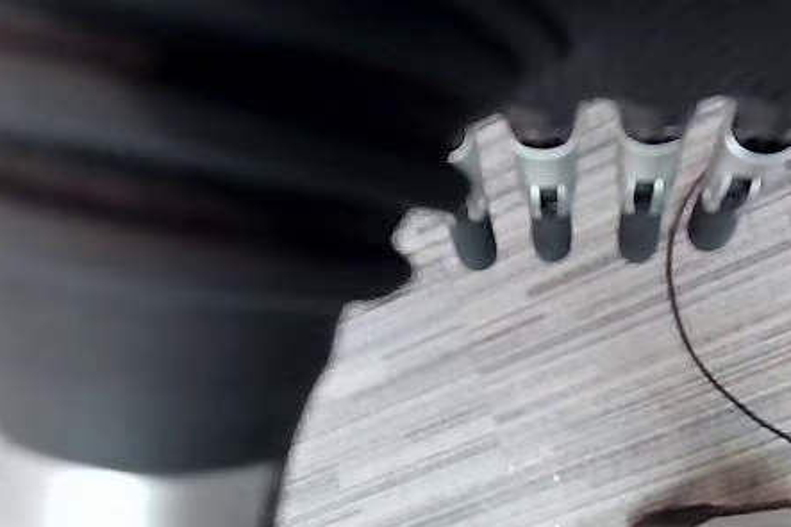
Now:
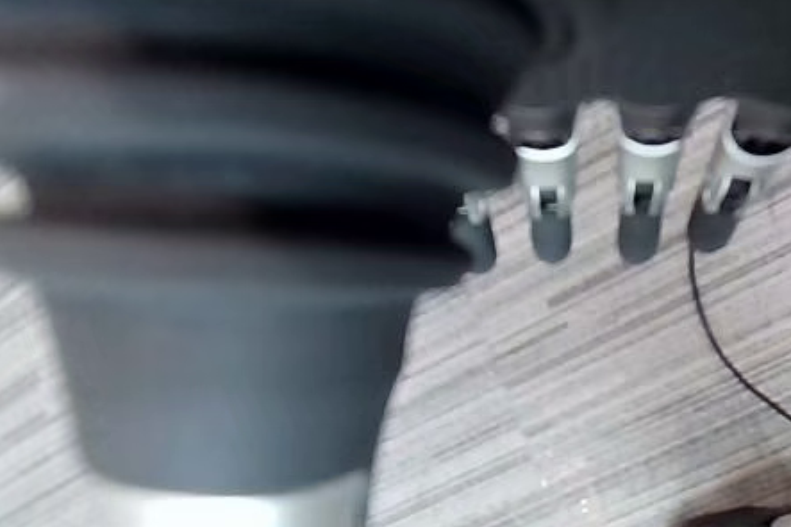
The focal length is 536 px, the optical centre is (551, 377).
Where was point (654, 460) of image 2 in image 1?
[619, 453]
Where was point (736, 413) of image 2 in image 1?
[701, 412]
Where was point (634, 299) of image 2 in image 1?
[611, 294]
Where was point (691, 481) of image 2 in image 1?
[654, 476]
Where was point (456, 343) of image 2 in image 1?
[434, 327]
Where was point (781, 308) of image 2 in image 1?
[751, 312]
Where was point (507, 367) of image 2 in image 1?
[483, 353]
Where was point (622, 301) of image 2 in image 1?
[599, 295]
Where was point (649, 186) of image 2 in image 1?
on the gripper
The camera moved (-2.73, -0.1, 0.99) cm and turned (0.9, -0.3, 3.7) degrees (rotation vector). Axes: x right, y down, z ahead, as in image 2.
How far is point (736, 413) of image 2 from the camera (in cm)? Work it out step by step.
In image 1: (701, 412)
Lens distortion: small
Without the rotation = (701, 412) rotated by (-0.9, 0.3, -3.7) degrees = (706, 411)
Disparity in x = 706 − 736 = -30 px
Pixels from centre = 706 − 551 = 155 px
Depth = (focal length × move right − pixels from centre × move ahead) ÷ disparity = (536 × (-2.73) − 155 × 0.99) ÷ (-30) = (-1463.28 − 153.45) ÷ (-30) = -1616.73 ÷ (-30) = 53.9 cm
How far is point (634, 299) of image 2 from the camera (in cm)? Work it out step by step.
In image 1: (611, 294)
Lens distortion: small
Without the rotation = (611, 294) rotated by (-0.9, 0.3, -3.7) degrees = (608, 299)
Disparity in x = 608 − 634 = -26 px
Pixels from centre = 608 − 551 = 57 px
Depth = (focal length × move right − pixels from centre × move ahead) ÷ disparity = (536 × (-2.73) − 57 × 0.99) ÷ (-26) = (-1463.28 − 56.43) ÷ (-26) = -1519.71 ÷ (-26) = 58.5 cm
